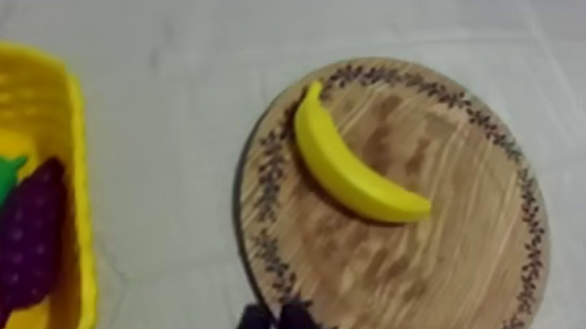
Question: Distance of the spot at (566, 327) from the lens, in millimetres? Format: JSON
Answer: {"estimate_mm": 414}

Question: Am I right that the spot at (581, 32) is closer to the camera than the spot at (181, 166), or not? Format: JSON
Answer: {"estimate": false}

Question: In the actual world, the spot at (581, 32) is how far from the spot at (566, 327), in millimetres? Format: JSON
Answer: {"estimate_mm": 385}

Question: Not the pixel distance, the real one: how far is the spot at (334, 12) from the spot at (181, 166), in millimetres? Format: JSON
Answer: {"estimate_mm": 229}

Question: Can you estimate how far the spot at (117, 232) is from the spot at (401, 94), in millimetres? Format: JSON
Answer: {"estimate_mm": 280}

